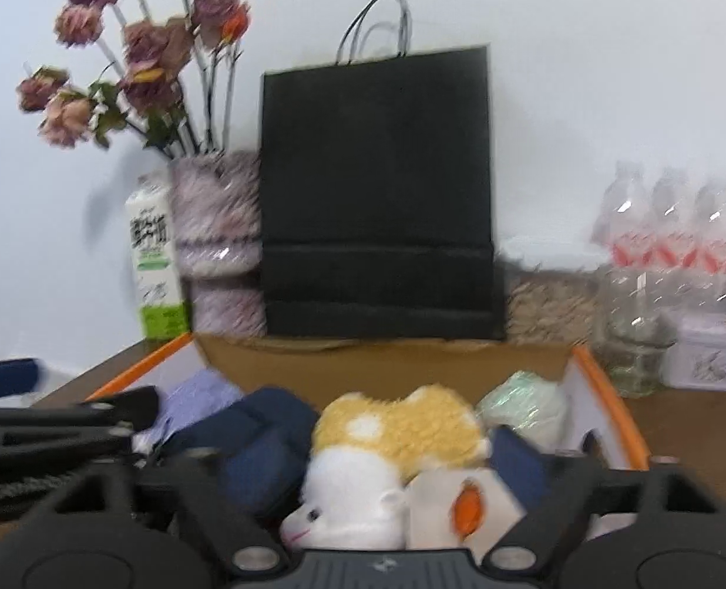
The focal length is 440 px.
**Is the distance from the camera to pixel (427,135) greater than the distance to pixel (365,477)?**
yes

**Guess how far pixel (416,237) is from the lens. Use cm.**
43.1

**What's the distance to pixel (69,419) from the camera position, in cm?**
11.1

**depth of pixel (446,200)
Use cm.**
41.2

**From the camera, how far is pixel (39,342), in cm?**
87.4

